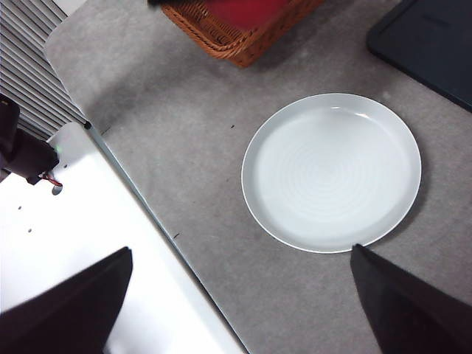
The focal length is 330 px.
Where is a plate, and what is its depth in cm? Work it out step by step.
Location: (332, 172)
Edges: (241, 173), (421, 173)
Size in the image = 421 − 241 = 180 px
Real size ≈ 18.7 cm
Depth = focal length × real size ÷ size in the image = 330 × 18.7 ÷ 180 = 34.3 cm
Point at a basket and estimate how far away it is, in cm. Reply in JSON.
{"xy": [214, 25], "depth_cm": 52.1}
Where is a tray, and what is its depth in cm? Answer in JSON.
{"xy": [431, 40], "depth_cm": 38.7}
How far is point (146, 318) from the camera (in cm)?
37.9
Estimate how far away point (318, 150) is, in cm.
38.3
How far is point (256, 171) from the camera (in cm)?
39.7
